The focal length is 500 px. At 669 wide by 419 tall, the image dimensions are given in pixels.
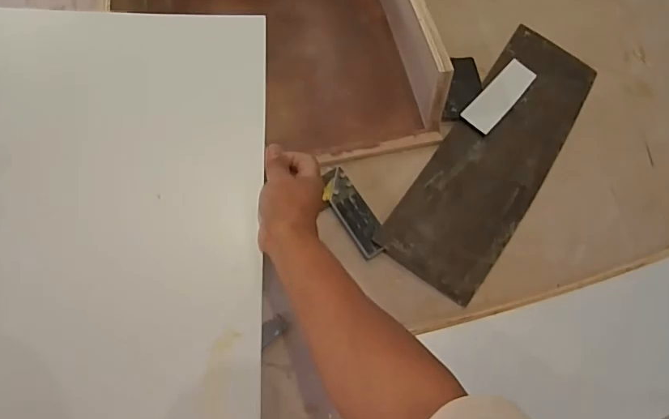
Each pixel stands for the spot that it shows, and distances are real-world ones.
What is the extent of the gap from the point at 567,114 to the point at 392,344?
489 mm

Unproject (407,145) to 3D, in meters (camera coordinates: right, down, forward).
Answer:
(0.101, -0.087, 0.679)

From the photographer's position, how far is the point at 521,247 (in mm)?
635

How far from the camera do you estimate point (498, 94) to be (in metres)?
0.695

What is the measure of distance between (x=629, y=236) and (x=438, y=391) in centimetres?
45.1

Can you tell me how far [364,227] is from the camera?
0.642 m

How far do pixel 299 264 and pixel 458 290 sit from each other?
0.249 metres

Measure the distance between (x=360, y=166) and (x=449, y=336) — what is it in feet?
0.818

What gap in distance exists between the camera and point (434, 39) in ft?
1.846

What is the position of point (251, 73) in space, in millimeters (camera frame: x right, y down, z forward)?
(-94, -159, 564)

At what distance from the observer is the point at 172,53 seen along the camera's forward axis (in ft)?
1.757

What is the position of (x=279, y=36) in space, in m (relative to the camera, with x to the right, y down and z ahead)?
(-0.080, -0.271, 0.745)

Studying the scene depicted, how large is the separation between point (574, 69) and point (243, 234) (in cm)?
57.6

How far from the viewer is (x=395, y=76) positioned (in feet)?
2.366

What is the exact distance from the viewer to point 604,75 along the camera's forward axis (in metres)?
0.710

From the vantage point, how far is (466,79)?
71.7 cm

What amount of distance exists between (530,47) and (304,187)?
0.474 metres

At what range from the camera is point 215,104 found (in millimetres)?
541
